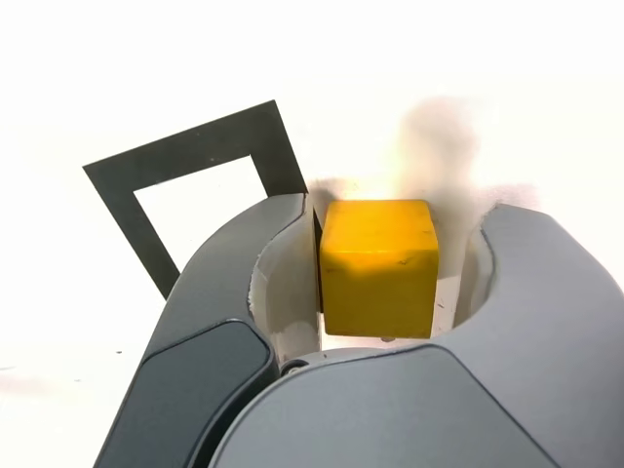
the yellow cube @ column 377, row 244 width, estimated (cm)	4
the yellow cube @ column 377, row 244 overall length (cm)	5
